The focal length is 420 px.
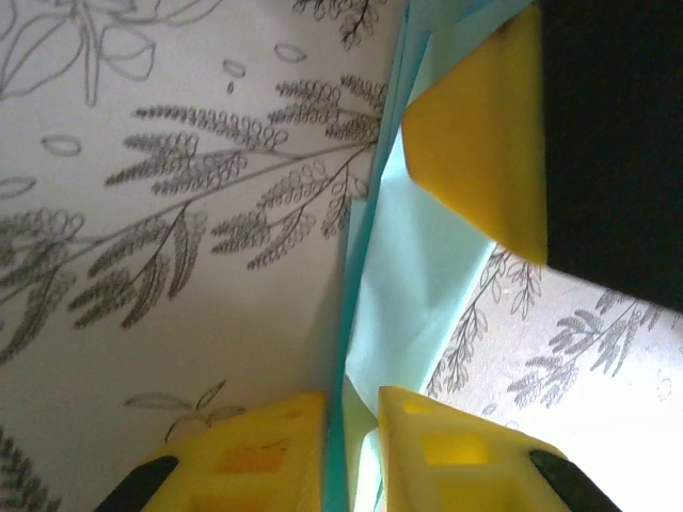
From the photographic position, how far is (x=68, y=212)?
0.234 feet

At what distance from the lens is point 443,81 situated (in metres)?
0.066

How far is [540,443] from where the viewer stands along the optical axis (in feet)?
0.216

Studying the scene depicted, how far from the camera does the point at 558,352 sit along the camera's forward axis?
0.446ft

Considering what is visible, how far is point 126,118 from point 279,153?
0.029 metres

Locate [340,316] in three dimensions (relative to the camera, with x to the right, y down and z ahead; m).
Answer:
(-0.001, 0.014, 0.097)

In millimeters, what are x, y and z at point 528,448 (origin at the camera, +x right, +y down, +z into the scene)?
(28, 30, 64)

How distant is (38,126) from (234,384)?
0.059 m

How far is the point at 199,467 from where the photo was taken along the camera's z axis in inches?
2.41

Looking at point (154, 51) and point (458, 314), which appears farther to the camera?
point (458, 314)

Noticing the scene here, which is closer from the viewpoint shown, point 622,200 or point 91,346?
point 622,200

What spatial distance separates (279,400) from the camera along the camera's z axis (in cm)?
9.1

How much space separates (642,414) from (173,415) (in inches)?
6.87

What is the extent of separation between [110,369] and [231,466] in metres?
0.028

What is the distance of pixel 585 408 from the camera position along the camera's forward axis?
144 millimetres

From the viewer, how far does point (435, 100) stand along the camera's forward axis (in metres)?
0.069

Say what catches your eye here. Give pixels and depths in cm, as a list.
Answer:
- white bench [160,267]: 7.9 cm
